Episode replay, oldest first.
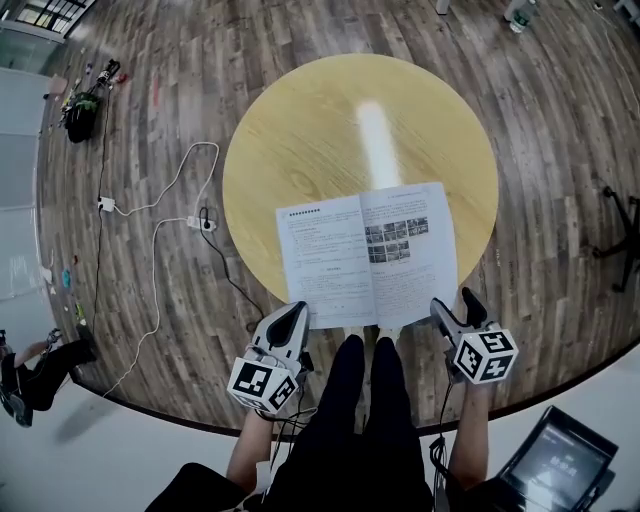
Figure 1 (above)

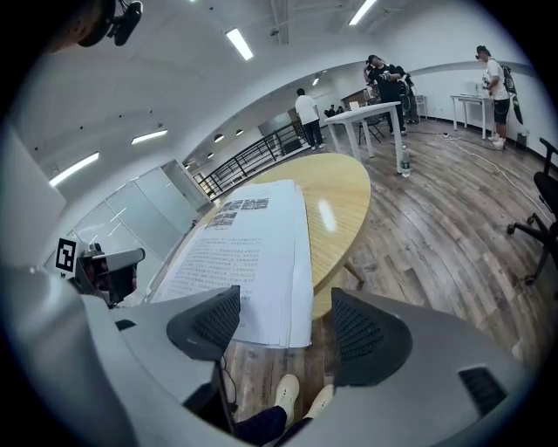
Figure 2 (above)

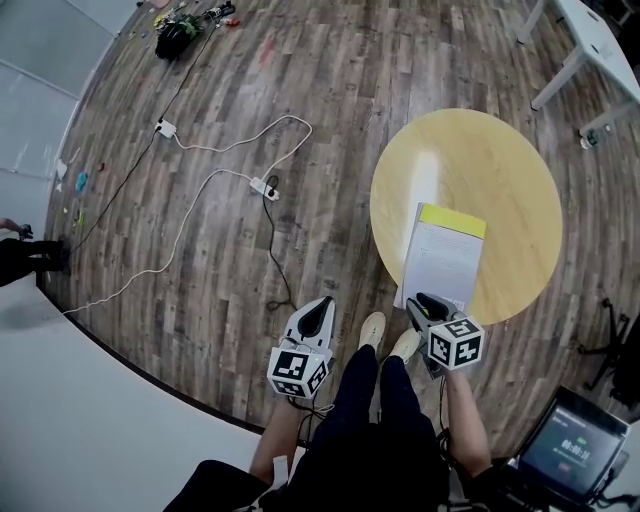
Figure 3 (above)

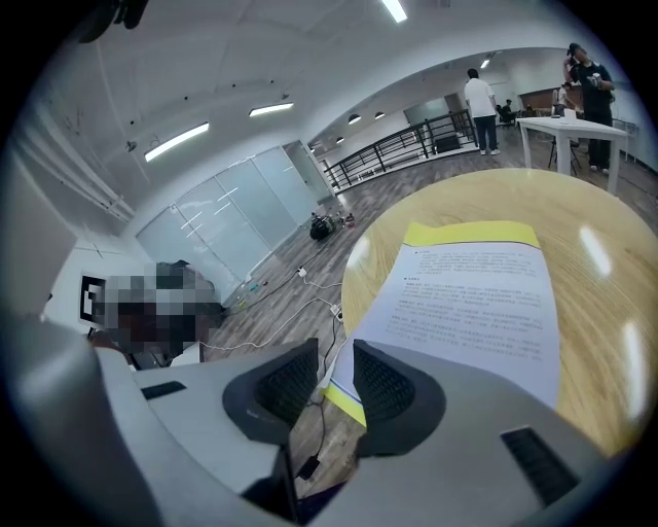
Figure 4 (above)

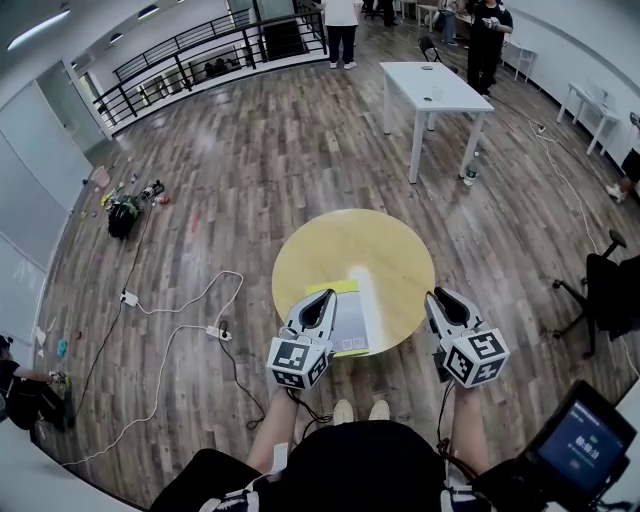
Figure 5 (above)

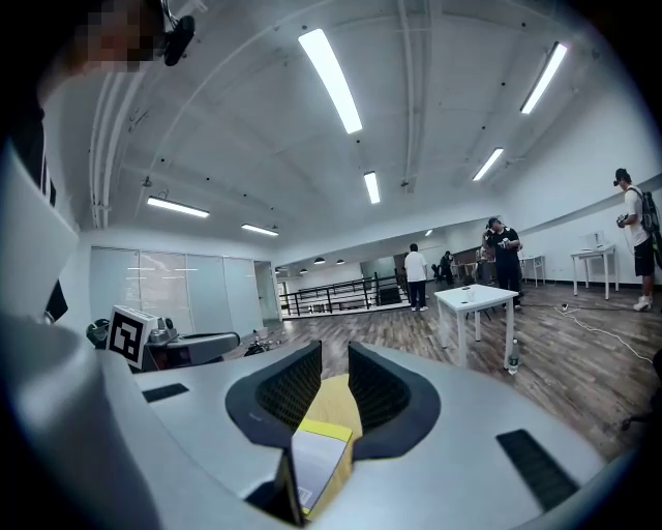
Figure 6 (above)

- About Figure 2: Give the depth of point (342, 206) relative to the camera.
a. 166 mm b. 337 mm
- a
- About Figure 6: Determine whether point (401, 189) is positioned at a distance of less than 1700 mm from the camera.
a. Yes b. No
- b
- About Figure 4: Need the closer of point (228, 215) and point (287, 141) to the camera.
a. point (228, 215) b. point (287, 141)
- a
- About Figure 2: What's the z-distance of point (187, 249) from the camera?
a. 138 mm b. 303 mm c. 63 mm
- b
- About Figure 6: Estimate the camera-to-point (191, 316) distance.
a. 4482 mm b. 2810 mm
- b
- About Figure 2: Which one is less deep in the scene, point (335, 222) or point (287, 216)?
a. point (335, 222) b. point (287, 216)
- a
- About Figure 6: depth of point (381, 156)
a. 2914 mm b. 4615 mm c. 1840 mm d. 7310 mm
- a
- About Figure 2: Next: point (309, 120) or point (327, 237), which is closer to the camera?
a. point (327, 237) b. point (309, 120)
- a
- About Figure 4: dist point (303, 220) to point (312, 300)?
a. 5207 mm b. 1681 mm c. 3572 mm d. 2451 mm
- c
